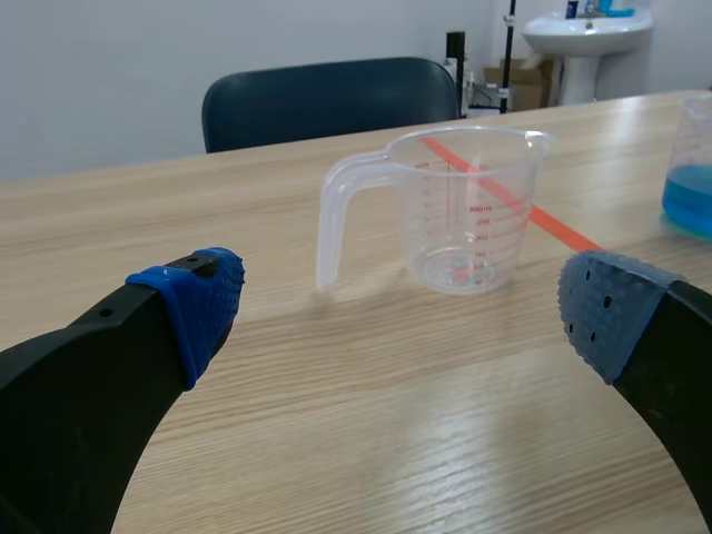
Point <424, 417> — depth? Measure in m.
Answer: about 0.200 m
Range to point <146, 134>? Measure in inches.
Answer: about 60.2 in
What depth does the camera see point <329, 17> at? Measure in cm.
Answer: about 170.7 cm
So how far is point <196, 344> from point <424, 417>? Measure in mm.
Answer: about 133 mm
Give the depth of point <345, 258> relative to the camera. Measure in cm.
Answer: about 32.9 cm
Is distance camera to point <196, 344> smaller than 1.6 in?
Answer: nope
